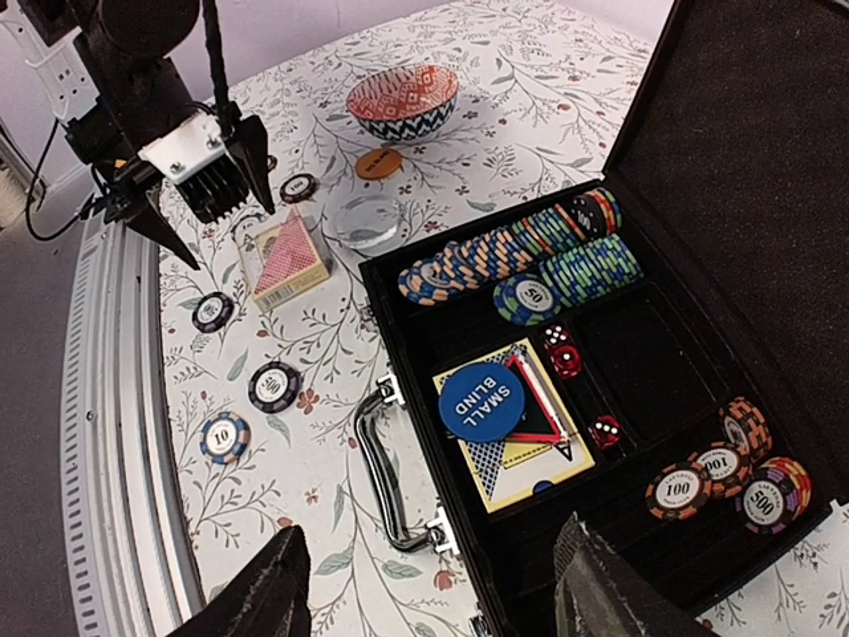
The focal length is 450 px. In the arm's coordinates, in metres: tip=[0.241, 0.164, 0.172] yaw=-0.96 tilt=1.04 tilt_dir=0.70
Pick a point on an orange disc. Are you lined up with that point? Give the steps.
Orange disc: at (378, 162)
Going straight down, the gripper lands at: (475, 566)
Offset right in the image ≈ -0.072 m
Offset up in the image ≈ 0.365 m
Image right, in the arm's axes = (cos(yaw), sin(yaw)) = (cos(-0.96), sin(-0.96)) = (0.574, -0.819)
Image up, in the arm's axes = (-sin(yaw), cos(yaw)) = (0.819, 0.574)
Move = offset right × image right + offset up × image up = -0.072 × (0.574, -0.819) + 0.365 × (0.819, 0.574) = (0.258, 0.268) m
Goal = tip + move = (0.241, 0.164) + (0.258, 0.268) = (0.499, 0.432) m
Distance to move = √(0.258² + 0.268²) = 0.372 m
Lined up (within 0.02 m)? 0.372 ≥ 0.02, so no
